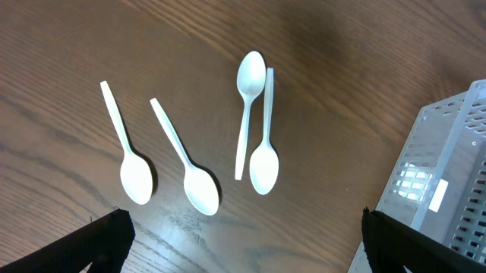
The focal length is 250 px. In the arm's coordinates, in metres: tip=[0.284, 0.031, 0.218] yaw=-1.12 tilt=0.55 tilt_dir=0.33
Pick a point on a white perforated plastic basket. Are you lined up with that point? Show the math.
White perforated plastic basket: pixel (446, 142)
Going straight down, the gripper lands at: (230, 178)
Error right in the image ≈ 0.223 m
Error up in the image ≈ 0.045 m
Image right, in the arm's axes = (cos(yaw), sin(yaw)) = (cos(-1.12), sin(-1.12)) = (0.436, -0.900)
Image up, in the arm's axes = (-sin(yaw), cos(yaw)) = (0.900, 0.436)
Move = error right · image right + error up · image up = 0.223 · (0.436, -0.900) + 0.045 · (0.900, 0.436) = (0.138, -0.181) m
Target = tip + move = (0.284, 0.031) + (0.138, -0.181) = (0.422, -0.150) m
Distance to move = √(0.138² + (-0.181)²) = 0.228 m
Lined up (within 0.02 m)? 0.228 ≥ 0.02, so no
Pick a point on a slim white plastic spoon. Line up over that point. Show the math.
Slim white plastic spoon: pixel (263, 160)
Going straight down, the gripper lands at: (230, 178)
Error right in the image ≈ 0.043 m
Error up in the image ≈ 0.025 m
Image right, in the arm's axes = (cos(yaw), sin(yaw)) = (cos(-1.12), sin(-1.12)) = (0.436, -0.900)
Image up, in the arm's axes = (-sin(yaw), cos(yaw)) = (0.900, 0.436)
Move = error right · image right + error up · image up = 0.043 · (0.436, -0.900) + 0.025 · (0.900, 0.436) = (0.041, -0.028) m
Target = tip + move = (0.284, 0.031) + (0.041, -0.028) = (0.325, 0.003) m
Distance to move = √(0.041² + (-0.028)²) = 0.050 m
Lined up before moving (within 0.02 m)? 0.050 ≥ 0.02, so no
